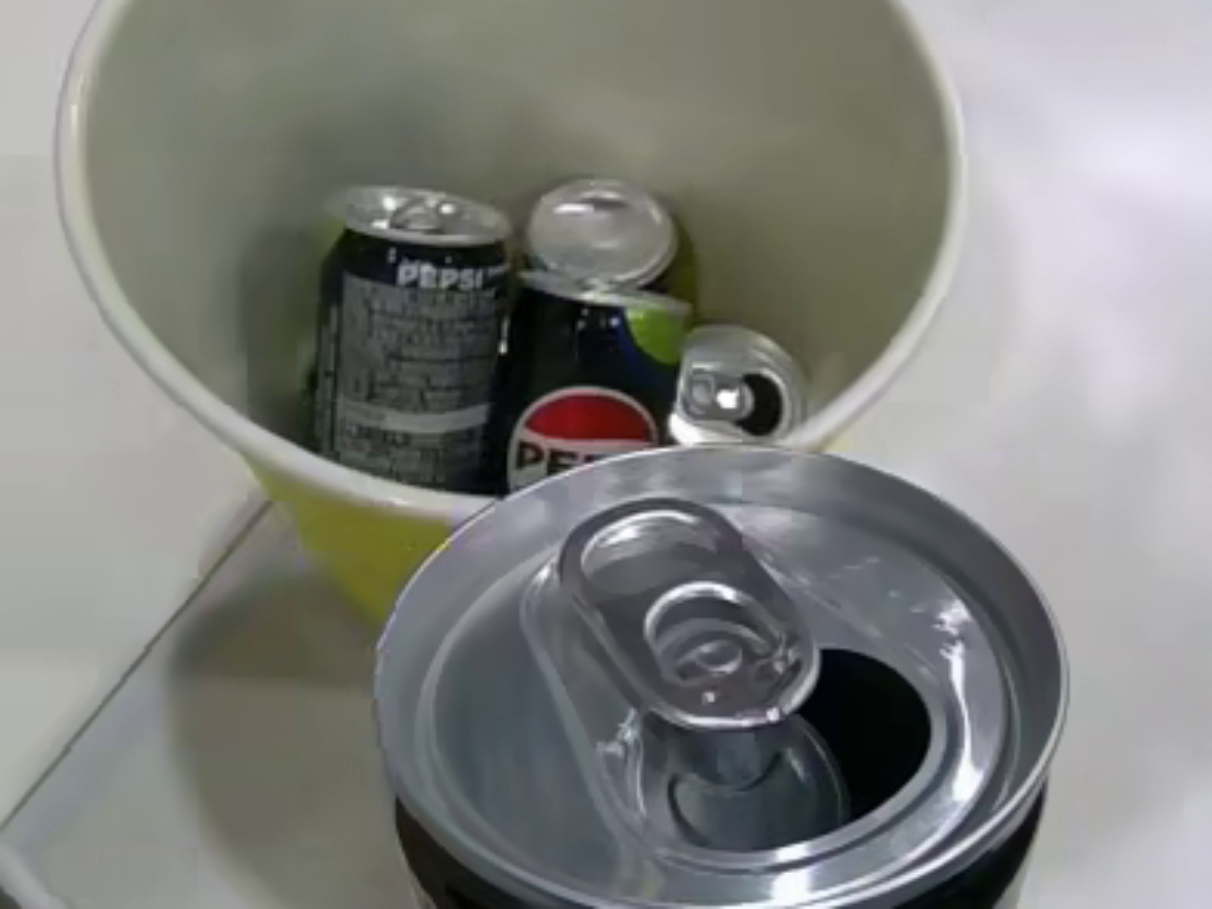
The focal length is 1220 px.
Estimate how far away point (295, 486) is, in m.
0.25
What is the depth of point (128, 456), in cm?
47.4
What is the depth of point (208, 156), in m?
0.32
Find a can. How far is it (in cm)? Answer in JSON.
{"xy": [409, 307], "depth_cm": 32.3}
